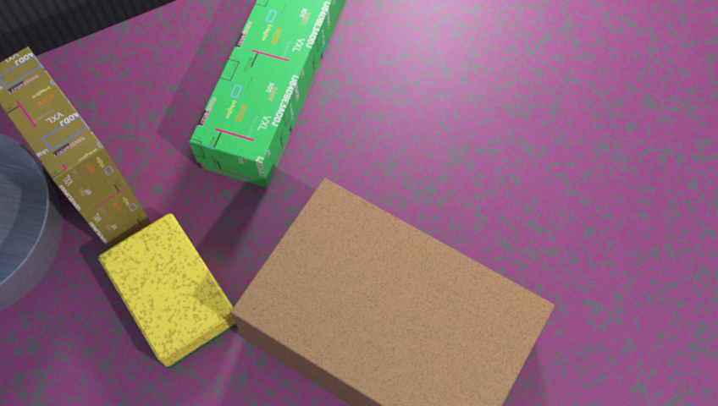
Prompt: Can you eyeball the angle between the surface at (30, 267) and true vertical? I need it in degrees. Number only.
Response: 5

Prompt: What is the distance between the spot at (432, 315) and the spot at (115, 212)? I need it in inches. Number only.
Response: 10

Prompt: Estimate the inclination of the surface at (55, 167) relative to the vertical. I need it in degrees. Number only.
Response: 90

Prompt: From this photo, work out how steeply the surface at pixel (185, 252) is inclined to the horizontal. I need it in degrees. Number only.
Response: 0

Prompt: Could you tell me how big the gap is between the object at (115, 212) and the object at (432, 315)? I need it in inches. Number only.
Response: 5

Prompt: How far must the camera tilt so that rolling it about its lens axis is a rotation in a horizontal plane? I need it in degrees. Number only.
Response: 24

